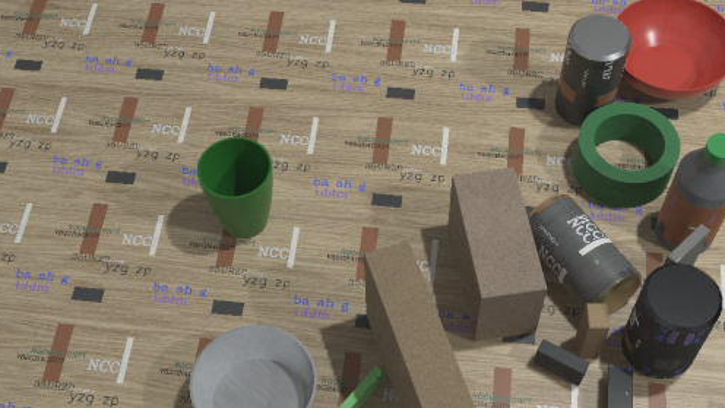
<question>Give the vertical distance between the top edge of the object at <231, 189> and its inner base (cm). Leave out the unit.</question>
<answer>9.7</answer>
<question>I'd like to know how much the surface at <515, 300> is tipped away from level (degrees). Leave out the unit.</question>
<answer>89</answer>
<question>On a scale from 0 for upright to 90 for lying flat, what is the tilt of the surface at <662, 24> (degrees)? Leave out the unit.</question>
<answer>43</answer>
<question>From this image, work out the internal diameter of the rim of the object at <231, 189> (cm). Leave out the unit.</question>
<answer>7.2</answer>
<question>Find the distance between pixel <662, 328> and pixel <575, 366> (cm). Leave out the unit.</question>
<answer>10.0</answer>
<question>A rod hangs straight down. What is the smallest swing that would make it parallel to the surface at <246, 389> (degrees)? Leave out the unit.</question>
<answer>90</answer>
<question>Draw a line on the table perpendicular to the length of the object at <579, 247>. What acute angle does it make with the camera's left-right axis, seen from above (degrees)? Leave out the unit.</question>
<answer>31</answer>
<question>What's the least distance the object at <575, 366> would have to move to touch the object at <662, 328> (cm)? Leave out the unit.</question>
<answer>4.5</answer>
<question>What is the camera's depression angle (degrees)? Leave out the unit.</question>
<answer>57</answer>
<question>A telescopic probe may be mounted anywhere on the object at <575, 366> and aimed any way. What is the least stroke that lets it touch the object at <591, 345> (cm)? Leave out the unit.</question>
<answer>1.2</answer>
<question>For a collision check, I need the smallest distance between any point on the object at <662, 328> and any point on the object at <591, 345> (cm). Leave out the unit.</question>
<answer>2.4</answer>
